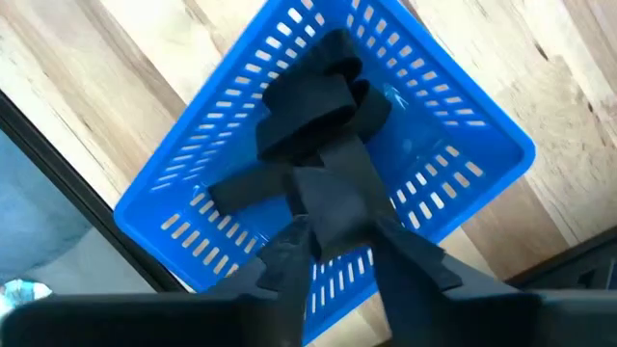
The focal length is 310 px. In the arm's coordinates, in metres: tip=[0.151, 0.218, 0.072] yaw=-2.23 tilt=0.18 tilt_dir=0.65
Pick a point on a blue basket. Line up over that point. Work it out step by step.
Blue basket: pixel (453, 115)
Spot straight below the gripper: (344, 222)
Offset right in the picture ~ 0.043 m
Offset up in the picture ~ 0.034 m
Picture right, in the arm's axes = (cos(yaw), sin(yaw)) = (cos(-2.23), sin(-2.23)) = (-0.612, -0.790)
Picture up, in the arm's axes = (-sin(yaw), cos(yaw)) = (0.790, -0.612)
Move = offset right * picture right + offset up * picture up = 0.043 * (-0.612, -0.790) + 0.034 * (0.790, -0.612) = (0.001, -0.055) m
Target = tip + move = (0.151, 0.218) + (0.001, -0.055) = (0.152, 0.163) m
Distance to move = sqrt(0.001**2 + (-0.055)**2) = 0.055 m
Lined up before moving (within 0.02 m)? 0.055 >= 0.02, so no
